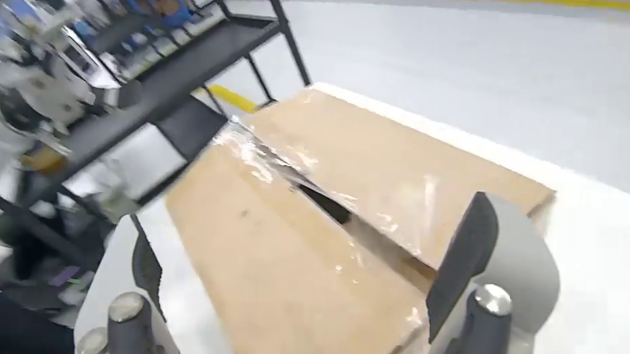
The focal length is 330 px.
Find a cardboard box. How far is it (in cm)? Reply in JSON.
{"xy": [317, 215], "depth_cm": 27.0}
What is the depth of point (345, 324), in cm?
20.9
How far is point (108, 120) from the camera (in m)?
0.755
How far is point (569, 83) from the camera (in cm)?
133.6
